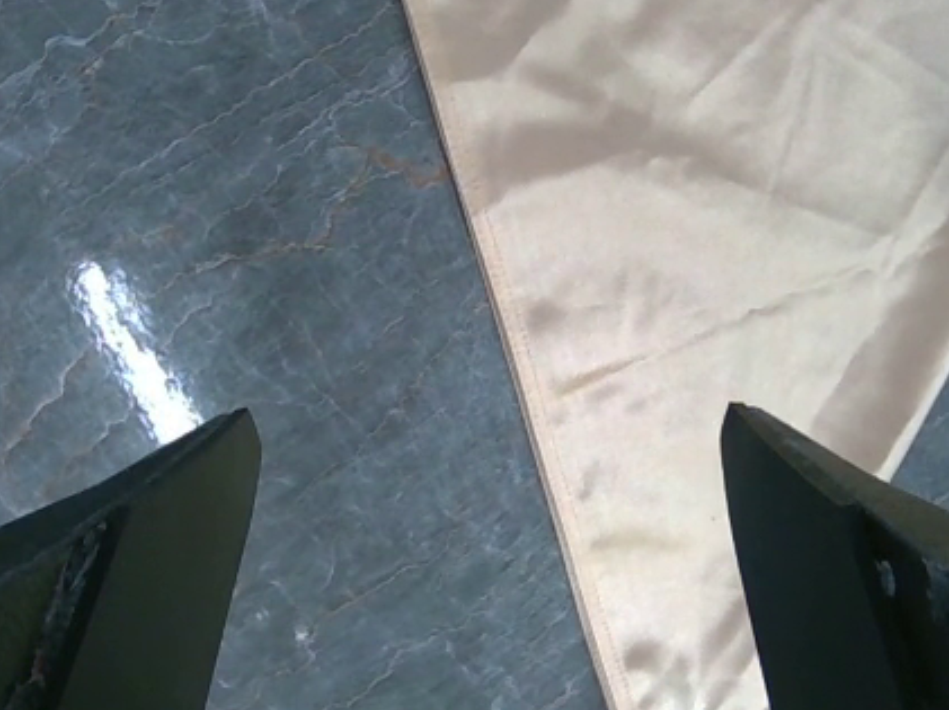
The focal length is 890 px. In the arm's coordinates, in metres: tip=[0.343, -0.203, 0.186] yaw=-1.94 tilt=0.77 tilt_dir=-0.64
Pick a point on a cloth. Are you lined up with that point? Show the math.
Cloth: at (767, 39)
Where the gripper would land if lowered straight down: (371, 302)
Offset right in the image ≈ 0.153 m
Offset up in the image ≈ 0.097 m
Image right, in the arm's axes = (cos(yaw), sin(yaw)) = (cos(-1.94), sin(-1.94)) = (-0.361, -0.933)
Image up, in the arm's axes = (-sin(yaw), cos(yaw)) = (0.933, -0.361)
Move = offset right * image right + offset up * image up = 0.153 * (-0.361, -0.933) + 0.097 * (0.933, -0.361) = (0.035, -0.178) m
New position = tip + move = (0.343, -0.203) + (0.035, -0.178) = (0.378, -0.381) m
Length of the move = sqrt(0.035^2 + (-0.178)^2) = 0.181 m
Lined up (within 0.02 m)? 0.181 >= 0.02, so no
